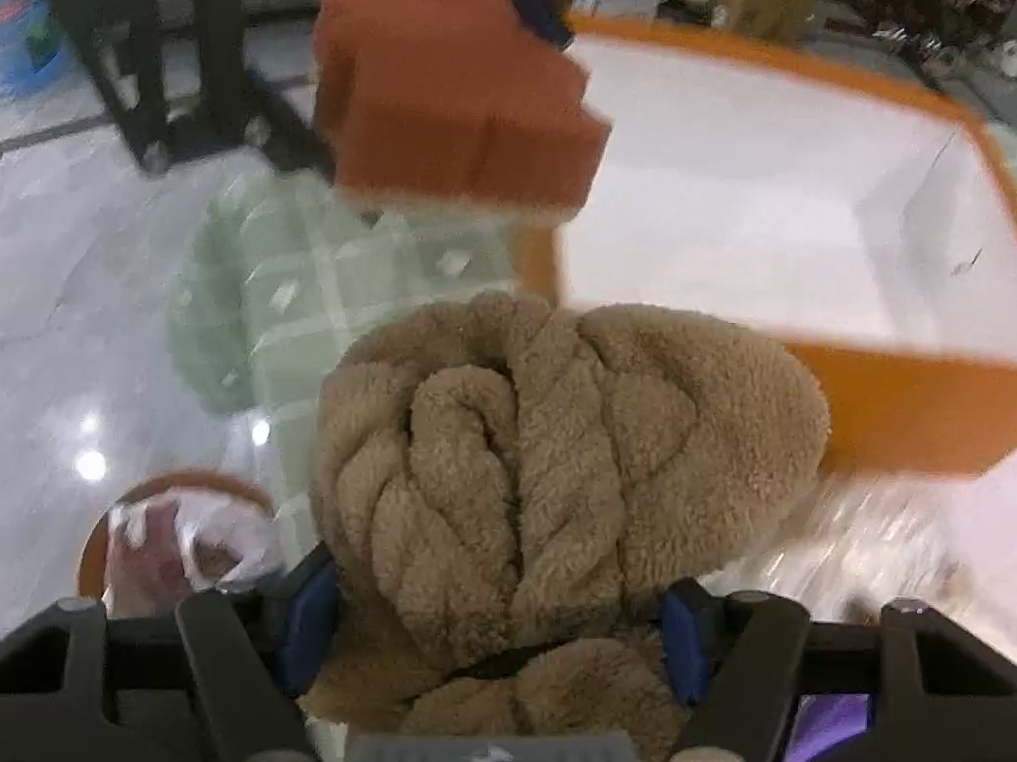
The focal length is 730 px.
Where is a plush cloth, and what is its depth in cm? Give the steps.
Pixel: (520, 470)
Opposite edges: (313, 499), (745, 544)
Size in pixels = √((745 − 313)² + (544 − 499)²) = 434 px
True size ≈ 7.9 cm
Distance from the camera = focal length × true size / size in pixels = 730 × 7.9 / 434 = 13.3 cm
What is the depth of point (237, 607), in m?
0.096
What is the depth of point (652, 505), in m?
0.119
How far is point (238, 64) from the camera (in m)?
0.159
